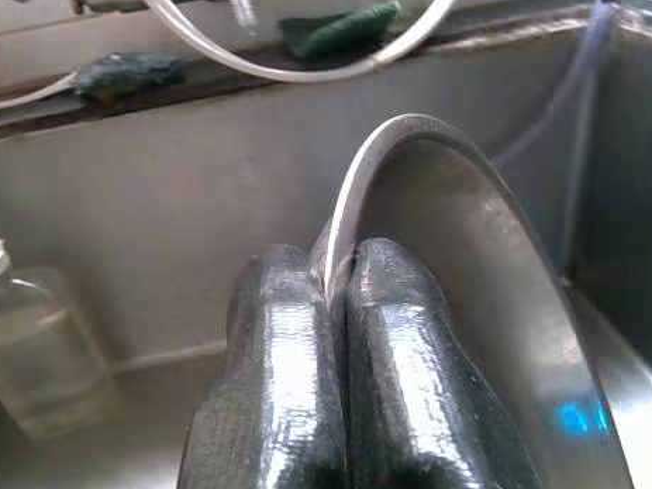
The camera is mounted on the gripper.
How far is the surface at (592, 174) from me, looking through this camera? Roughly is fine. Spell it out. Forty-two centimetres.
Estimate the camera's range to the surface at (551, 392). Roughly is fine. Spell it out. Twenty-two centimetres.
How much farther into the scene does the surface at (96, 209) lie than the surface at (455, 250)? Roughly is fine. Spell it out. Eighteen centimetres.
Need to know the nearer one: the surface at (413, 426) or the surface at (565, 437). The surface at (413, 426).
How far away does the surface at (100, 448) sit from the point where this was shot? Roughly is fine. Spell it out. Forty centimetres.
